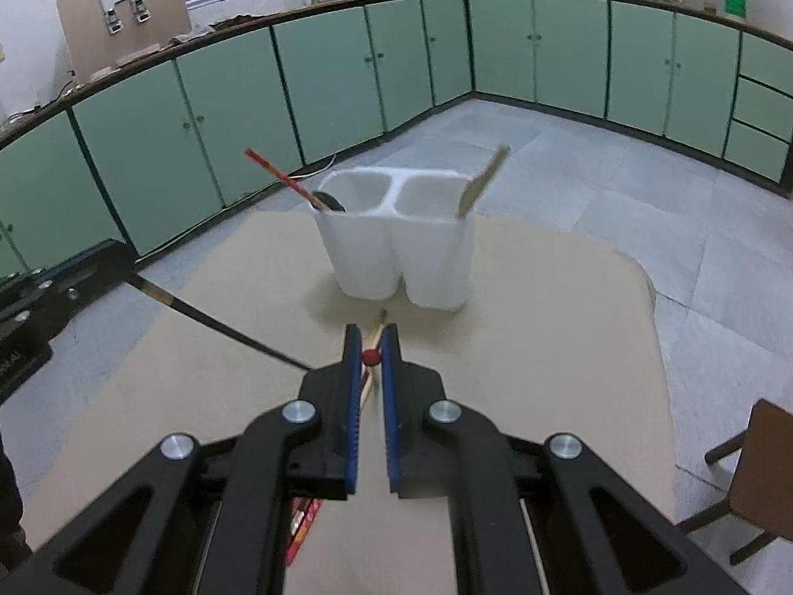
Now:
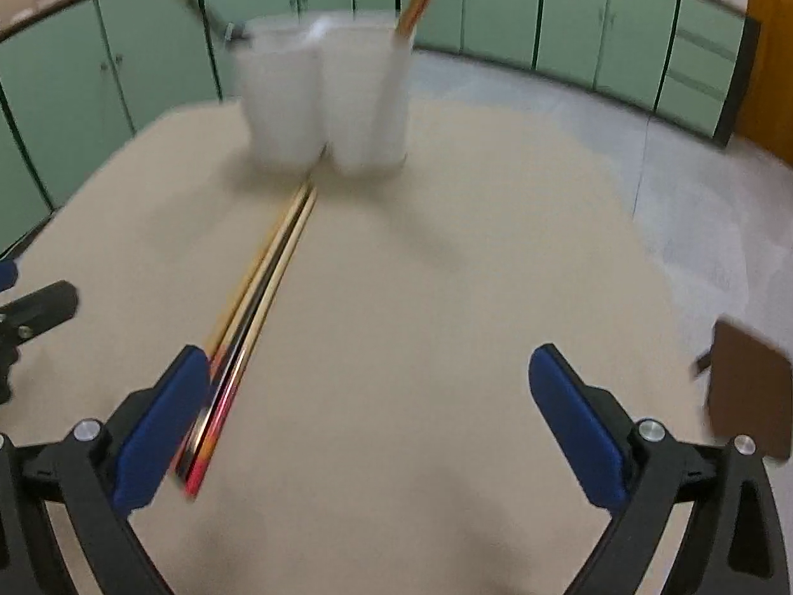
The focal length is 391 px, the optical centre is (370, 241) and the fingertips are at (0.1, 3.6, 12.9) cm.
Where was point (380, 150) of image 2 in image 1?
[447, 297]
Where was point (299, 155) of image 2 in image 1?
[377, 290]
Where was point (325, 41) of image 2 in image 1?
[396, 211]
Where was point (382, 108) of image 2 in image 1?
[447, 265]
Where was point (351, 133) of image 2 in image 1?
[421, 280]
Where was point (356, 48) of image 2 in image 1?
[424, 221]
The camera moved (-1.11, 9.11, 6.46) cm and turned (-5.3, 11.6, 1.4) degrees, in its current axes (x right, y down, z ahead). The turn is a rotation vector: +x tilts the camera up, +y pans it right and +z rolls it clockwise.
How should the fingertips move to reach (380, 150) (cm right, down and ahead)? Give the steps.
Same point in image 1: (447, 297)
Lens distortion: small
Without the rotation = (447, 297) rotated by (5.3, -11.6, -1.4) degrees = (367, 259)
Disparity in y = 259 - 150 = 109 px
Pixels from centre = 259 - 241 = 18 px
Depth = (focal length * move down - pixels from centre * move ahead) / disparity = (391 * 9.11 - 18 * 6.46) / 109 = (3562.01 - 116.28) / 109 = 3445.73 / 109 = 31.6 cm
Right of the camera: about 0.9 cm
Down from the camera: about -7.5 cm
Offset = (right, down, depth) - fingertips = (0.9, -7.5, 31.6) - (0.1, 3.6, 12.9) = (0.8, -11.1, 18.7) cm
Is that point where the fingertips would close? no
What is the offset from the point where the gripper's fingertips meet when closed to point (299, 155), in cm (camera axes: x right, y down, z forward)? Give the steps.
Same point in image 1: (377, 290)
Lens distortion: small
Without the rotation = (377, 290) rotated by (5.3, -11.6, -1.4) degrees = (298, 255)
Disparity in y = 255 - 155 = 100 px
Pixels from centre = 255 - 241 = 14 px
Depth = (focal length * move down - pixels from centre * move ahead) / disparity = (391 * 9.11 - 14 * 6.46) / 100 = (3562.01 - 90.44) / 100 = 3471.57 / 100 = 34.7 cm
Right of the camera: about -6.5 cm
Down from the camera: about -7.9 cm
Offset = (right, down, depth) - fingertips = (-6.5, -7.9, 34.7) - (0.1, 3.6, 12.9) = (-6.6, -11.5, 21.8) cm
Is that point where the fingertips would close? no
